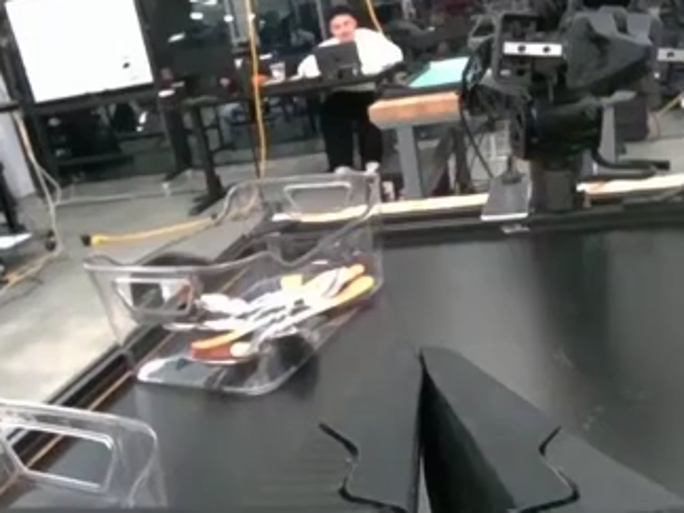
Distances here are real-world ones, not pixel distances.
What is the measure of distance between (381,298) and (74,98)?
4430 millimetres

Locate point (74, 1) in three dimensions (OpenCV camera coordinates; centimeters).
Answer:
(-170.7, -163.4, 436.4)

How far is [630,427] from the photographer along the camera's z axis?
1.286ft

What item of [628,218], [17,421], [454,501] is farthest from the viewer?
[628,218]

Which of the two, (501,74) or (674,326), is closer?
(674,326)

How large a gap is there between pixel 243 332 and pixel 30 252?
4.171 m

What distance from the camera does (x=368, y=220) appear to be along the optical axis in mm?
662

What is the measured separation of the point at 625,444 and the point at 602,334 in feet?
0.446

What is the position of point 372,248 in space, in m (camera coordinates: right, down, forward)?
(0.031, -0.008, 0.681)

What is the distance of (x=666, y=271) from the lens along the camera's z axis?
584 mm

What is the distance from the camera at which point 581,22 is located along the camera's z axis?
53.0 cm

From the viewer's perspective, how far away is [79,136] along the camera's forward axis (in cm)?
491.1

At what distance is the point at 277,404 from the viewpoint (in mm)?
493

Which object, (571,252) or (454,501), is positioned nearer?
(454,501)

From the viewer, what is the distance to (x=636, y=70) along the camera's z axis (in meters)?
0.500

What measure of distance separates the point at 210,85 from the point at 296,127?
0.651m

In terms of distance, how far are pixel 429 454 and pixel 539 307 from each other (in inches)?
19.70

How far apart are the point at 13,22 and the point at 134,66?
0.840m

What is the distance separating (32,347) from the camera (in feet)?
9.805

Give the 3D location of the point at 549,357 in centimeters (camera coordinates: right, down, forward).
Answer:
(14.8, 7.2, 48.5)

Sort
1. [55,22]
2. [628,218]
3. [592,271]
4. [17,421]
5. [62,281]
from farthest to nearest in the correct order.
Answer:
[55,22] > [62,281] > [628,218] > [592,271] > [17,421]

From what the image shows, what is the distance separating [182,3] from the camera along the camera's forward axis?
4480 millimetres
